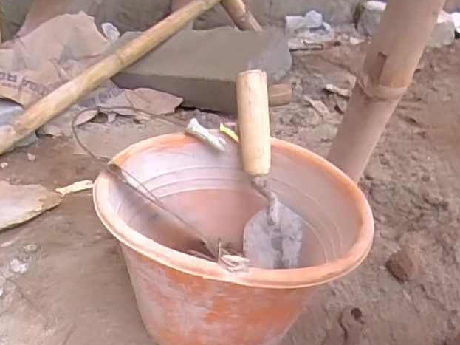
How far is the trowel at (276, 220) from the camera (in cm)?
59.1
